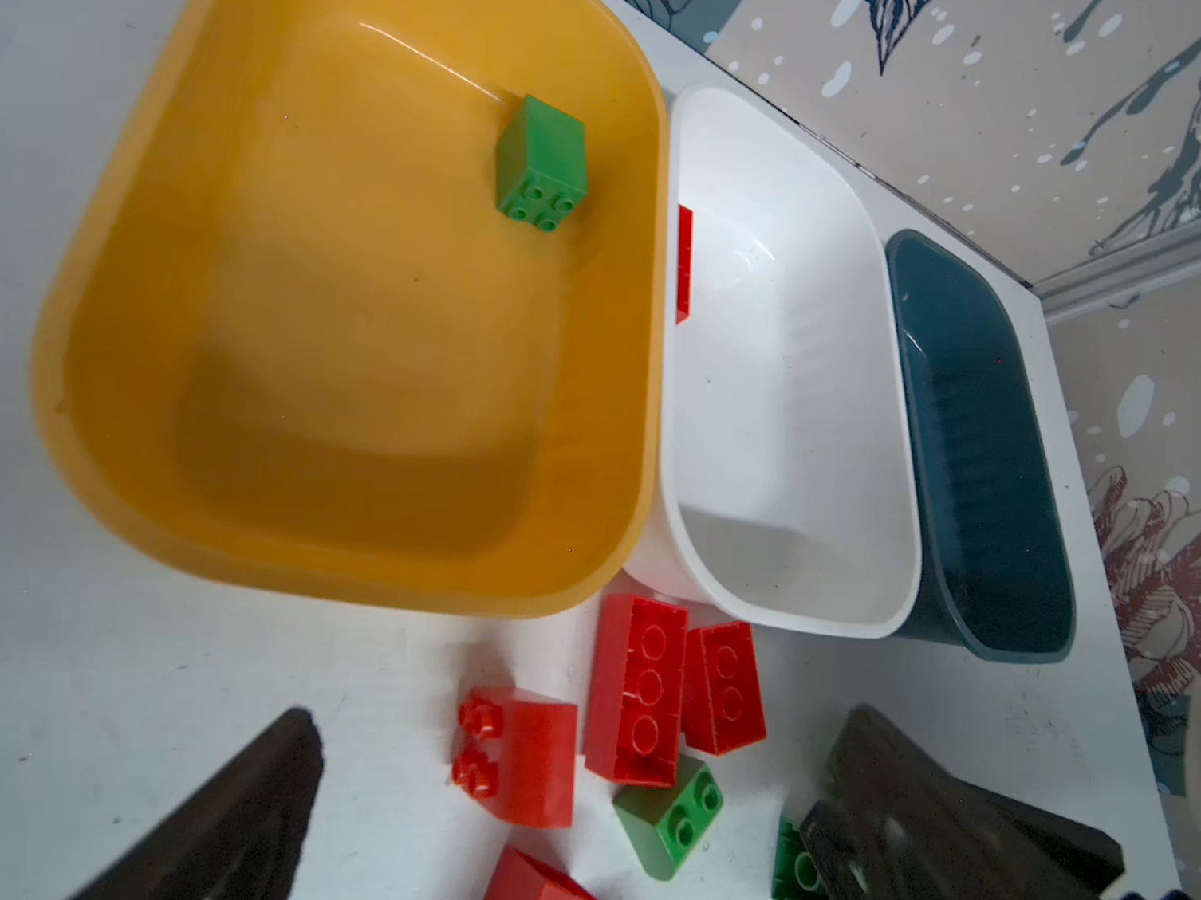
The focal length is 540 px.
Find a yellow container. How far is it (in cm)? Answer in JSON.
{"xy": [348, 377], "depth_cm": 20.4}
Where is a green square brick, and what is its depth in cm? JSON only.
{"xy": [789, 882], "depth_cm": 25.1}
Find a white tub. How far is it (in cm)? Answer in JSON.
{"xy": [783, 516], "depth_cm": 31.1}
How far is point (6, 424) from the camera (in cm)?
15.4
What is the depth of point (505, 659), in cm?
21.3
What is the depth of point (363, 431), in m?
0.202
